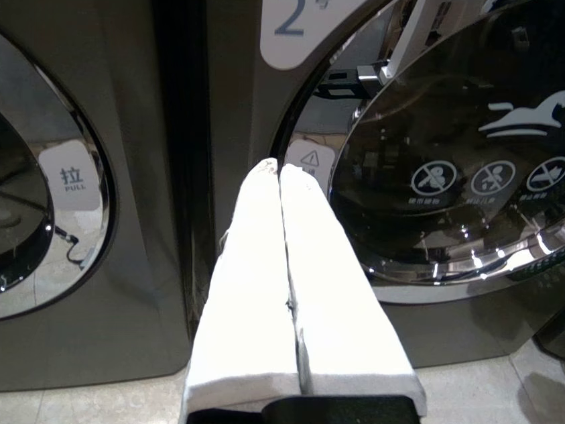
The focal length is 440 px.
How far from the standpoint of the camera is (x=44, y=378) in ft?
2.637

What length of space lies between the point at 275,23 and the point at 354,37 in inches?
2.83

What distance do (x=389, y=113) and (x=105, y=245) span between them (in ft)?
1.251

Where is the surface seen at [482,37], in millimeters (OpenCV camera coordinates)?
(182, -161, 419)

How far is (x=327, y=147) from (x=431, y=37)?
0.464ft

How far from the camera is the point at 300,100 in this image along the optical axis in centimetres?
43.0

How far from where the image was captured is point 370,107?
1.479ft

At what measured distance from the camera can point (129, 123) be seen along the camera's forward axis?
1.441ft

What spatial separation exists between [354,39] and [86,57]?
0.784ft

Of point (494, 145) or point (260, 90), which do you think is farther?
point (494, 145)

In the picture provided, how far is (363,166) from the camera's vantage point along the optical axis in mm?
511

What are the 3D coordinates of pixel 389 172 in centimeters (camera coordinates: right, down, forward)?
(12.4, -4.8, 52.8)

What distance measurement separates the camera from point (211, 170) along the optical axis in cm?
51.8

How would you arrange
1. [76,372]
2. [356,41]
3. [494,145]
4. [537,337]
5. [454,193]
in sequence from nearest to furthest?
[356,41] → [494,145] → [454,193] → [76,372] → [537,337]

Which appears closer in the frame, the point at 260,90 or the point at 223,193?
the point at 260,90

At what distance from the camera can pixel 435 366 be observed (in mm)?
976

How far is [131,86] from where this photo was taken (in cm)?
41.3

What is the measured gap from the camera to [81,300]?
63.6 centimetres

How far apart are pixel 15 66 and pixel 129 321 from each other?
459 mm

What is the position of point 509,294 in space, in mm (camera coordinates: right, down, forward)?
(379, 138, 776)

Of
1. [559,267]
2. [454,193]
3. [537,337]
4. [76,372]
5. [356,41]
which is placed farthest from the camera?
[537,337]

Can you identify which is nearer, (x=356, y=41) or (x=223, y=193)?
(x=356, y=41)

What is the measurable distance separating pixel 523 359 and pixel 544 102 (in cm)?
72.4
